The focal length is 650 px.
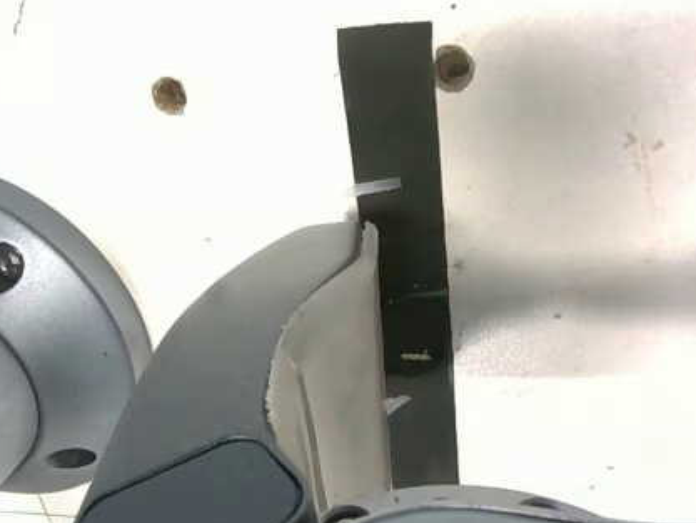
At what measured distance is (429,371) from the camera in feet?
0.561

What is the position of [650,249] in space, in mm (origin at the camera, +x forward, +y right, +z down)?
(146, 69, -3)

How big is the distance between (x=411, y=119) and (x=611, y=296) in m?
0.063

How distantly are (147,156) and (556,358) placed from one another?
113mm

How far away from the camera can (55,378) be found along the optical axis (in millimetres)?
170

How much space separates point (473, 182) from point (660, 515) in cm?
11.2

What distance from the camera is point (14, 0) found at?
0.492 ft

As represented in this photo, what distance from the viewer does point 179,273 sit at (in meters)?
0.173

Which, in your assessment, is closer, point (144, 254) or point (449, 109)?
point (449, 109)

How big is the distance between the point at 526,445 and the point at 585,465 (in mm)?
17

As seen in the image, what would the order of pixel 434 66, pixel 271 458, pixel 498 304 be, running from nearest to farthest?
pixel 271 458 < pixel 434 66 < pixel 498 304

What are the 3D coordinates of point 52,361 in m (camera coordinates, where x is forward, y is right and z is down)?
(0.168, -0.076, 0.026)

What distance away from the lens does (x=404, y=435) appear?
0.181 m

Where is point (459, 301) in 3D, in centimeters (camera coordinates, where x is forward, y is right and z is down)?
(16.1, 2.8, 1.0)

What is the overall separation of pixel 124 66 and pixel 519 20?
0.288ft

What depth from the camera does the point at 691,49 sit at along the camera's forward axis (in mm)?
127

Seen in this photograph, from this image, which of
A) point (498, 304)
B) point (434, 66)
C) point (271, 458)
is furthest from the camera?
point (498, 304)

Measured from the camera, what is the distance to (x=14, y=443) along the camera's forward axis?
0.165 m

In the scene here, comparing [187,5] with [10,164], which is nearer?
[187,5]

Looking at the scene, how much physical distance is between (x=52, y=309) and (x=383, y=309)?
0.274 ft

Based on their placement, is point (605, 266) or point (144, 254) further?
point (144, 254)

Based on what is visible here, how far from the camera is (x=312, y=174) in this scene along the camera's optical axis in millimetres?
154

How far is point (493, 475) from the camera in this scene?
7.17 inches
